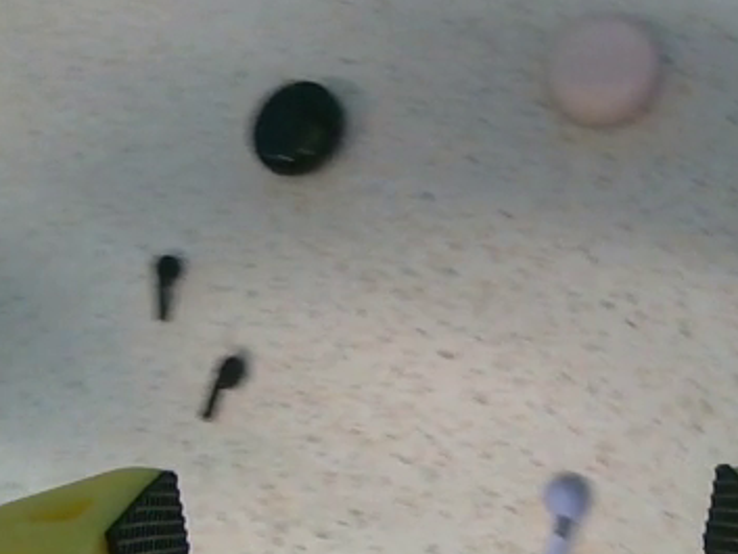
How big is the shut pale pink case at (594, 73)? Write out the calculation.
True size: about 4.6 cm
Edge pixels: (550, 73), (659, 73)
Size in pixels = 659 - 550 = 109 px
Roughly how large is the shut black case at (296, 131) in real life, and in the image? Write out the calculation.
True size: about 4.8 cm
Edge pixels: (263, 165), (334, 94)
Size in pixels = sqrt((334 - 263)^2 + (165 - 94)^2) = 100 px
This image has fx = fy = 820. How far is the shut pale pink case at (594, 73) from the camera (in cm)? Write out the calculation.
Depth = focal length * true size / size in pixels = 820 * 4.6 / 109 = 34.6 cm
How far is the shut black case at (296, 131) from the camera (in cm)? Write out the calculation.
Depth = focal length * true size / size in pixels = 820 * 4.8 / 100 = 39.4 cm
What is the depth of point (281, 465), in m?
0.36
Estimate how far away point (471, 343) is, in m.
0.35
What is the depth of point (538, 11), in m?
0.40
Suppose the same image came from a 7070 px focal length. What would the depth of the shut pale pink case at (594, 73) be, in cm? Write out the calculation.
Depth = focal length * true size / size in pixels = 7070 * 4.6 / 109 = 298.4 cm
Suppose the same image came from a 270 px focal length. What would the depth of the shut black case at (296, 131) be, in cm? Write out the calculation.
Depth = focal length * true size / size in pixels = 270 * 4.8 / 100 = 13.0 cm
